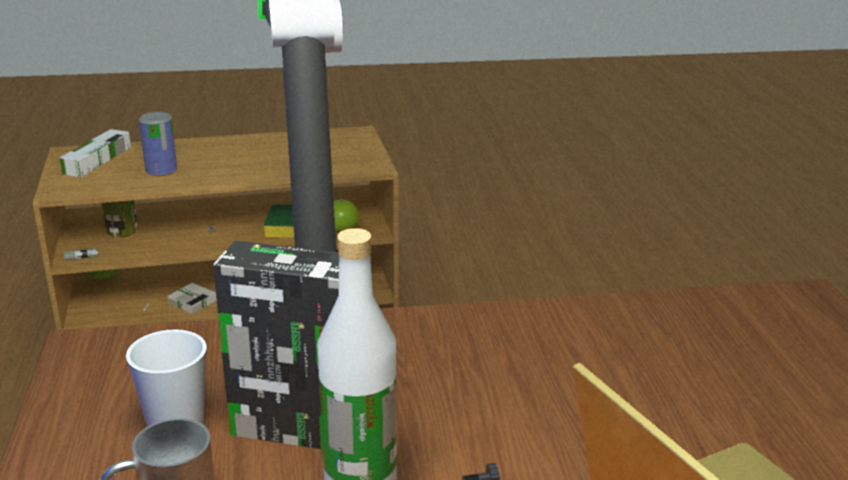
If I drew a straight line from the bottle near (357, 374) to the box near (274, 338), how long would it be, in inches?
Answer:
6.1 inches
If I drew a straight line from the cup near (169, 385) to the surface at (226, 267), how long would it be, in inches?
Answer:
5.7 inches
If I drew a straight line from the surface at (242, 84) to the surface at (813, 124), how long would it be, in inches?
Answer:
112.6 inches
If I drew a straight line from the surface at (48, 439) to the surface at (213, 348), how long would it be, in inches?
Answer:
9.5 inches
